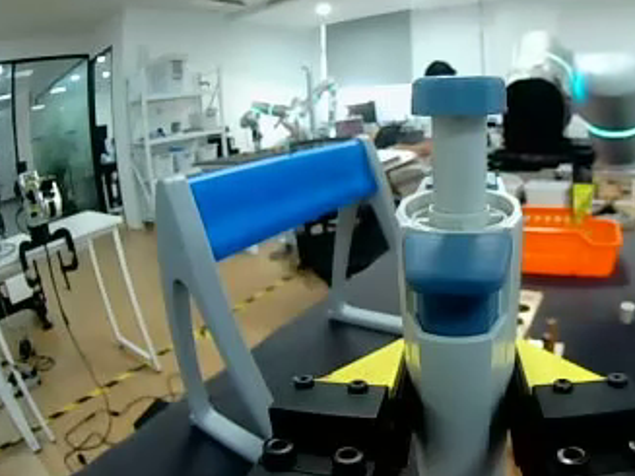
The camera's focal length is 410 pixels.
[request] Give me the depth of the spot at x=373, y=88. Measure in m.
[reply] In this image, the depth of the spot at x=373, y=88 is roughly 6.011 m.
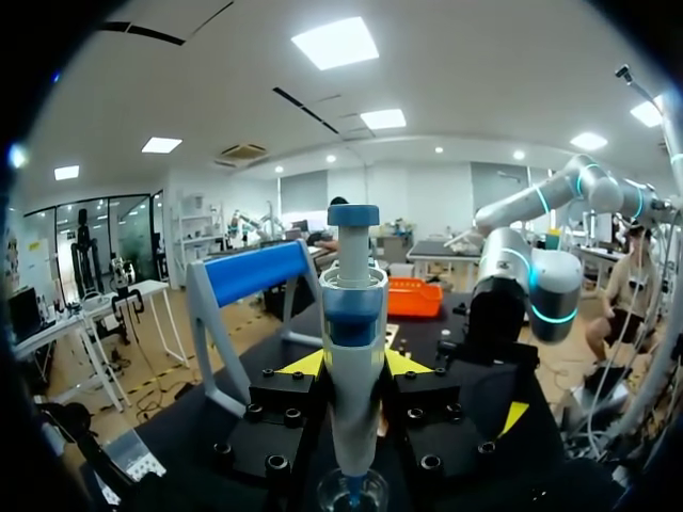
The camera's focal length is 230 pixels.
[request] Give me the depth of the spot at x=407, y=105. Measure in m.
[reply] In this image, the depth of the spot at x=407, y=105 is roughly 2.424 m.
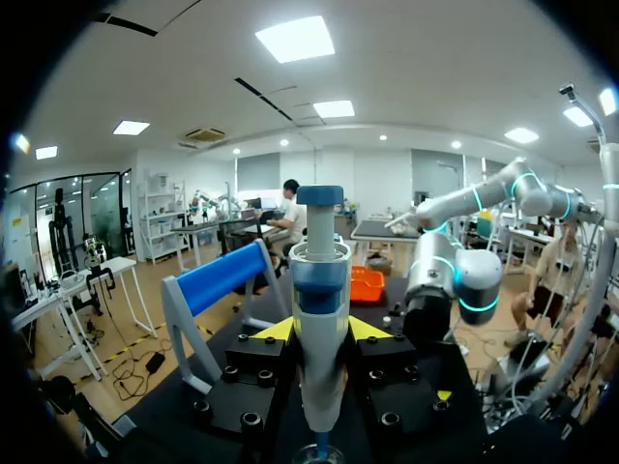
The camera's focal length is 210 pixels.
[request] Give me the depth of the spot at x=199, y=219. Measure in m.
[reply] In this image, the depth of the spot at x=199, y=219 is roughly 4.884 m.
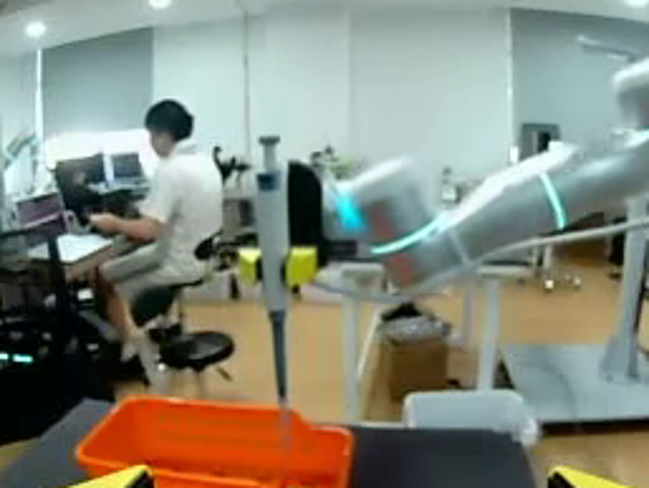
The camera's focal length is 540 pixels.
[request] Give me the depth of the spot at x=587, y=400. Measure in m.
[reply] In this image, the depth of the spot at x=587, y=400 is roughly 2.006 m.
